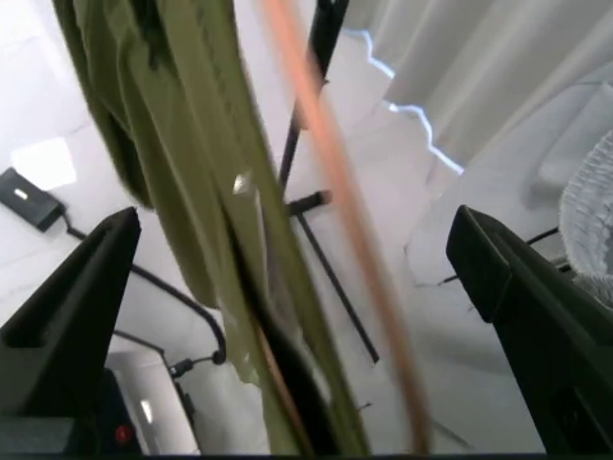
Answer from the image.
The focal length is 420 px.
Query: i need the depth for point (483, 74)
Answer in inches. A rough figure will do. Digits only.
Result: 48
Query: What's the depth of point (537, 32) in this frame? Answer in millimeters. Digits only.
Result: 1044
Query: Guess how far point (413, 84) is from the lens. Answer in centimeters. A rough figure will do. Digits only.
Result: 145
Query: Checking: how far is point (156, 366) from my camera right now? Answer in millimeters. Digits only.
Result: 822
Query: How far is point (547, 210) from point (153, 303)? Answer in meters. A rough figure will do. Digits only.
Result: 0.97
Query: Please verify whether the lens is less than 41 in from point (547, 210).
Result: yes
